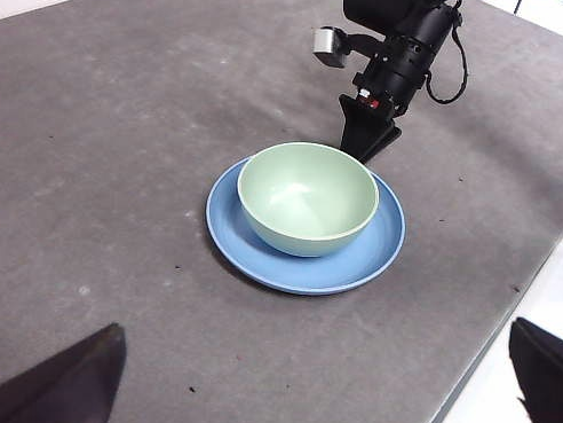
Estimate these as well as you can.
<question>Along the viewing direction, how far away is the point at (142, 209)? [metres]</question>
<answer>0.545</answer>
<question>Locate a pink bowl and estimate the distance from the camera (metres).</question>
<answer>no pink bowl in this image</answer>
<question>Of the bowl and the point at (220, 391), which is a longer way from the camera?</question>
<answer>bowl</answer>
